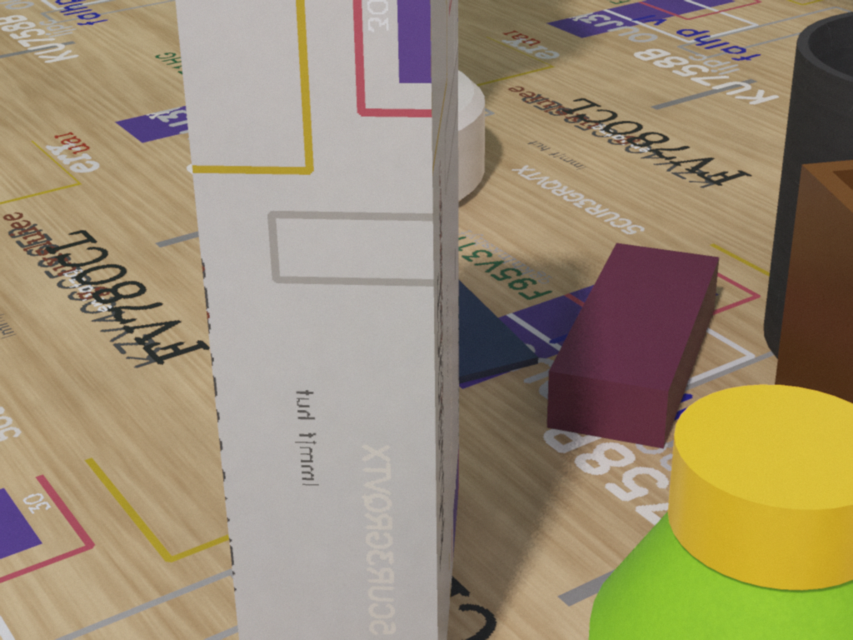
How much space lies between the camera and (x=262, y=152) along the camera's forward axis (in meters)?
0.237

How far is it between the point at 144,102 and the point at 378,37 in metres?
0.420

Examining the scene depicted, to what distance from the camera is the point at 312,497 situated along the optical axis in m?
0.271

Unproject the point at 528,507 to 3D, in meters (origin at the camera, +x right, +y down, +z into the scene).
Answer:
(0.026, 0.048, 0.369)

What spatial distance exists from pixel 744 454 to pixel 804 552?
1.5 cm

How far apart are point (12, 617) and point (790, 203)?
0.777 ft

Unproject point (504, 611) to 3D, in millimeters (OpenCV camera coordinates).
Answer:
(18, 68, 335)

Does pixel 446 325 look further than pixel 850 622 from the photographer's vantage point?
Yes

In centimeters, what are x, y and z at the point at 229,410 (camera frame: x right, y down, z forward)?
(-3.6, 1.6, 26.2)

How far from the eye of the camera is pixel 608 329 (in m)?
0.411

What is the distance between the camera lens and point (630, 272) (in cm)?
44.2

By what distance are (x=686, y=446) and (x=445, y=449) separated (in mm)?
109

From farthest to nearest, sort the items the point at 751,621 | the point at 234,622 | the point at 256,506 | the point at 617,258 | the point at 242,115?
the point at 617,258 → the point at 234,622 → the point at 256,506 → the point at 242,115 → the point at 751,621

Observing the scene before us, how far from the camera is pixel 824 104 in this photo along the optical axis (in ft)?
1.265

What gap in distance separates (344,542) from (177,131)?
354 millimetres

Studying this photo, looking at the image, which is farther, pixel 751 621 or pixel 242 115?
pixel 242 115

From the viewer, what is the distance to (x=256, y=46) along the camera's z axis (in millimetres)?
228

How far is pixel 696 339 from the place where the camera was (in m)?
0.426

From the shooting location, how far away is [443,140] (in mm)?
268

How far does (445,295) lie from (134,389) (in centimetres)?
16.4

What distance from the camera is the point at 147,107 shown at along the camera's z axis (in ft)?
2.035

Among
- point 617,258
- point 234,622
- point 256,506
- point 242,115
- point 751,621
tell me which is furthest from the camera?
point 617,258
